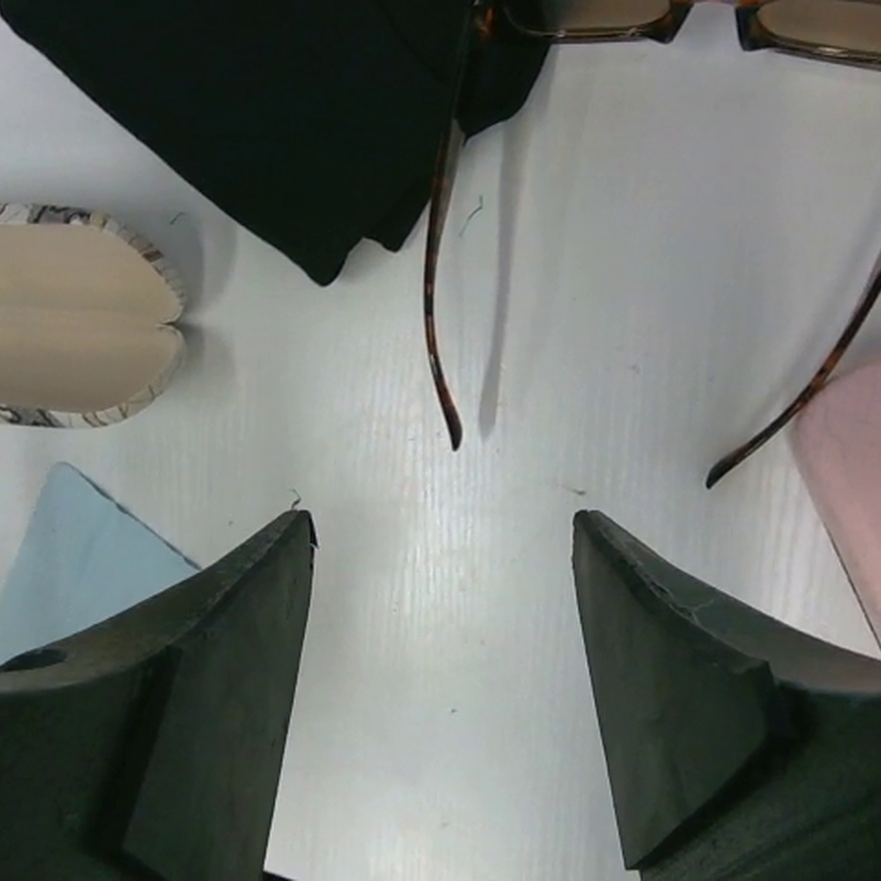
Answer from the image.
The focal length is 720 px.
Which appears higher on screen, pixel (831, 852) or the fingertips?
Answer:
the fingertips
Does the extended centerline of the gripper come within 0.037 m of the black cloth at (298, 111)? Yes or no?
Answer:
no
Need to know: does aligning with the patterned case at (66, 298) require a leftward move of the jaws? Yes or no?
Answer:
yes
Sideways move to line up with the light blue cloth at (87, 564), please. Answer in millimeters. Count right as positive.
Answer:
-181
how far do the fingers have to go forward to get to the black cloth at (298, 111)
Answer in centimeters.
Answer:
18.5
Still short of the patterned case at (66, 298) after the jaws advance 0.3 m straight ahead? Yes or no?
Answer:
no
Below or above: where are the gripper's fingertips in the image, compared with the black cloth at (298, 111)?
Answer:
below
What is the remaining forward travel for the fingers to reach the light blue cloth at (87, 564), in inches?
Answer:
3.8
